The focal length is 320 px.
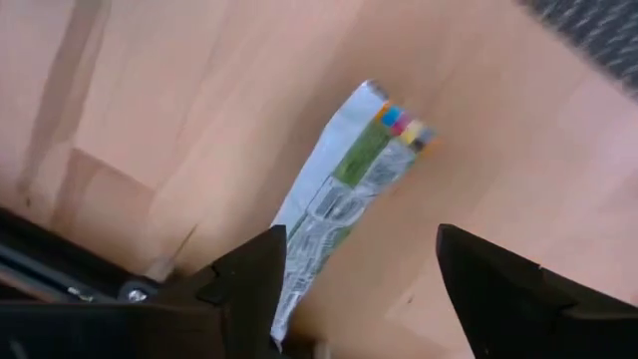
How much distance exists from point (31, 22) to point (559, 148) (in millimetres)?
238

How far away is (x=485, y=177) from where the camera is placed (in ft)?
0.495

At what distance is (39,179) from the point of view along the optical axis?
0.518 ft

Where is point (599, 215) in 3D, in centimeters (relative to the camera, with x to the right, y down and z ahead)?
(13.5, 1.6, 15.5)

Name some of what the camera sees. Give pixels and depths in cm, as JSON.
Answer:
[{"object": "silvery bar", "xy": [343, 184], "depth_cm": 13.4}]

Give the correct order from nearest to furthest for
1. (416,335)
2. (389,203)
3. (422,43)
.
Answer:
(422,43), (389,203), (416,335)

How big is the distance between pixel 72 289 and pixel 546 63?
242 millimetres

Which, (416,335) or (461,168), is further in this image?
(416,335)

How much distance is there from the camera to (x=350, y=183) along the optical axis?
134 millimetres

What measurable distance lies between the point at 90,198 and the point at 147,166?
0.120 ft

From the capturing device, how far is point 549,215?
15.6 centimetres

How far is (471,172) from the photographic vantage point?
0.493 ft

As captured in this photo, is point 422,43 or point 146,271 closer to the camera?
point 422,43

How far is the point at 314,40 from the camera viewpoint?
0.135 meters

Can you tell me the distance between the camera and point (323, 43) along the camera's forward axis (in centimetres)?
13.6

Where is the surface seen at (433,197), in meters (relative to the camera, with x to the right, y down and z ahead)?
(0.054, 0.007, 0.155)

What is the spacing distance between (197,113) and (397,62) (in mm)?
91

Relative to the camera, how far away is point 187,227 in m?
0.164
